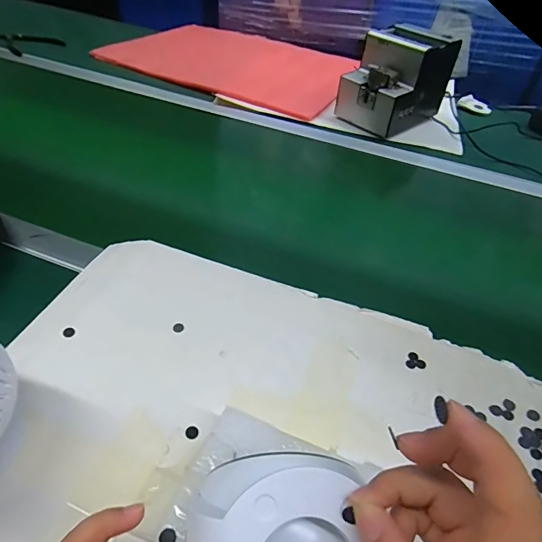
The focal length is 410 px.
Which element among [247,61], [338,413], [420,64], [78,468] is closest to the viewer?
[78,468]

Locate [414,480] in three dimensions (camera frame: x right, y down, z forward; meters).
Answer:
(0.063, 0.091, 0.179)

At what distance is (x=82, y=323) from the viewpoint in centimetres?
40.2

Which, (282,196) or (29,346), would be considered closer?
(29,346)

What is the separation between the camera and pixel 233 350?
39.4cm

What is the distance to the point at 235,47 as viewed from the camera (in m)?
1.04

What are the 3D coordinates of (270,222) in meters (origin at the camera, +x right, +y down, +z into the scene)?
(-0.001, -0.158, 1.330)

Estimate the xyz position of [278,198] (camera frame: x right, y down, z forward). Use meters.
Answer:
(0.024, -0.230, 1.294)

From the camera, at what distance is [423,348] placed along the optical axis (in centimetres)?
41.0

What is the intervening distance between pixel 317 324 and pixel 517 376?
19.5cm

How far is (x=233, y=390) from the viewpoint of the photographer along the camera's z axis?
1.205 ft

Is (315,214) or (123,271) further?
(315,214)

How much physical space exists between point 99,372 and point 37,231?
0.732 feet

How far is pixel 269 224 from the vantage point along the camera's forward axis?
1335mm

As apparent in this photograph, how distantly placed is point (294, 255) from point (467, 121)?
0.63 metres

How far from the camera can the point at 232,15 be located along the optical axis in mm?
1113

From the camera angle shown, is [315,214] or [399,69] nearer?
[399,69]

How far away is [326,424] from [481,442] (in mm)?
227

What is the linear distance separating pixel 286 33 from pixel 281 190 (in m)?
0.42

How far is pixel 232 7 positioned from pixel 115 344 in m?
1.05

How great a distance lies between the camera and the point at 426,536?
183 millimetres

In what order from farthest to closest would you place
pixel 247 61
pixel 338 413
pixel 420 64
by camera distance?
pixel 247 61
pixel 420 64
pixel 338 413

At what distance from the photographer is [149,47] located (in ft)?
3.15
